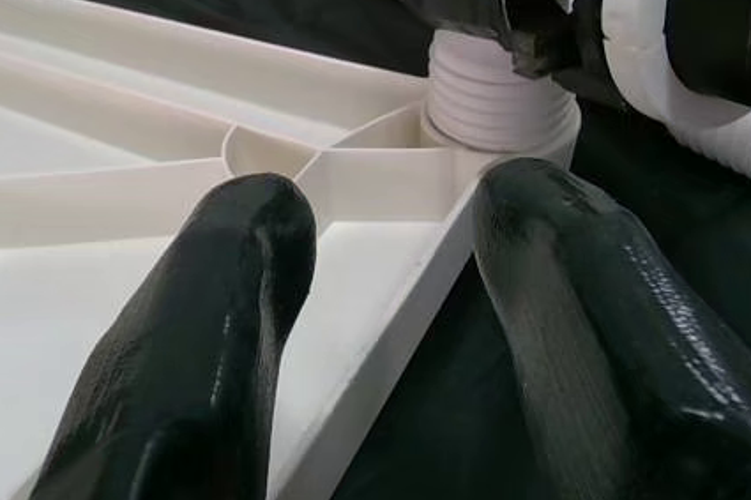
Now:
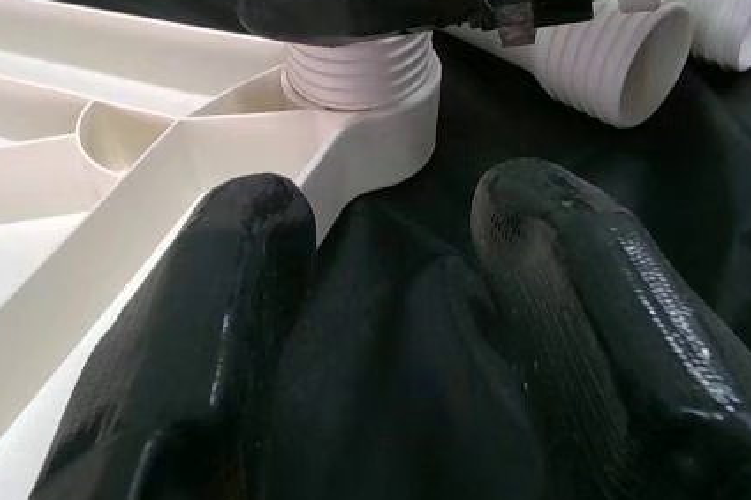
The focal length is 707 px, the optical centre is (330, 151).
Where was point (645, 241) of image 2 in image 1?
on the gripper
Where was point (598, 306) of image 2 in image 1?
on the gripper
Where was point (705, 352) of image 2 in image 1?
on the gripper
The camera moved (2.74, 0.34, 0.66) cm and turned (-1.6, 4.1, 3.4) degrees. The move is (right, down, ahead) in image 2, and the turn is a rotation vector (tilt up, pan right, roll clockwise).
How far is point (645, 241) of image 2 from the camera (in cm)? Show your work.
Match in image 1: it moves with the camera, so can't triangulate
Estimated depth: about 7.0 cm
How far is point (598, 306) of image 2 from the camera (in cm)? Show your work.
Match in image 1: it moves with the camera, so can't triangulate
Estimated depth: about 6.5 cm
